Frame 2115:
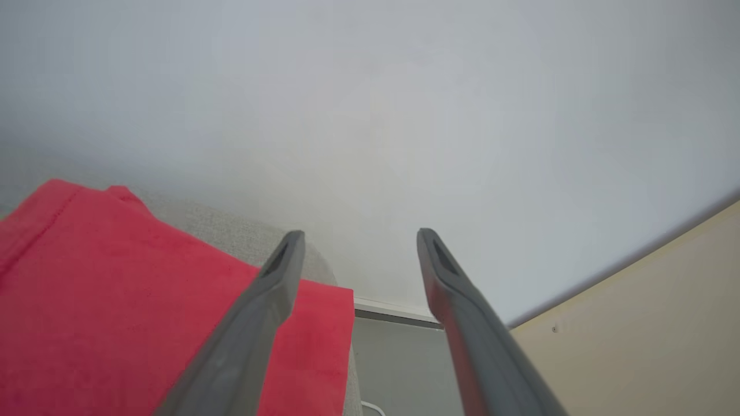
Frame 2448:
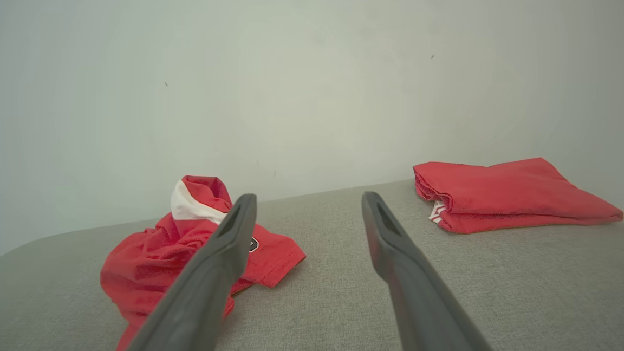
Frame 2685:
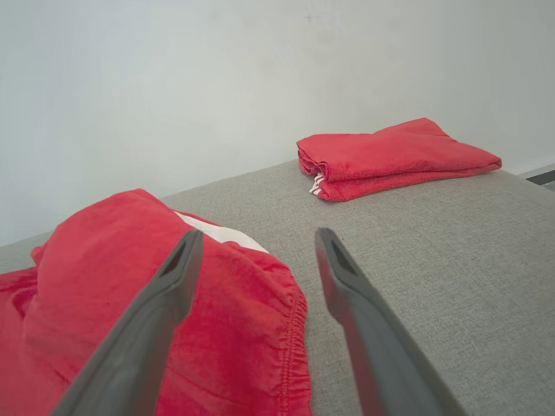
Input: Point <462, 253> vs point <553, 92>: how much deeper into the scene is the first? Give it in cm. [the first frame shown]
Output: 16.0 centimetres
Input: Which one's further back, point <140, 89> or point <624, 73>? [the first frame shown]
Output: point <624, 73>
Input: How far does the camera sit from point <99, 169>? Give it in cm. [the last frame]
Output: 57.2 centimetres
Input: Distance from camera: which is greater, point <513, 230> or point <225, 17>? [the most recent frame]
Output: point <225, 17>
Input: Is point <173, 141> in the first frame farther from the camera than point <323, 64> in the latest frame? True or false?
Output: false
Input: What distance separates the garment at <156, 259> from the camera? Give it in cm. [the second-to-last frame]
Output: 21.7 centimetres
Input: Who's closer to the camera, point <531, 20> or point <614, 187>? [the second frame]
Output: point <531, 20>
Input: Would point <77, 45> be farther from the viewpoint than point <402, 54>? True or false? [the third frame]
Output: false
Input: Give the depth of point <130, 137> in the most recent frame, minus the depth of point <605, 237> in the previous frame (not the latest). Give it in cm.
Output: 30.0 centimetres
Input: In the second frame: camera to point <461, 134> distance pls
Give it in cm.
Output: 59.6 centimetres
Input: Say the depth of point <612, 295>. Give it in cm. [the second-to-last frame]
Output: 19.8 centimetres
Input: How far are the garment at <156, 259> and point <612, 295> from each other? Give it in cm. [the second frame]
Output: 38.6 centimetres
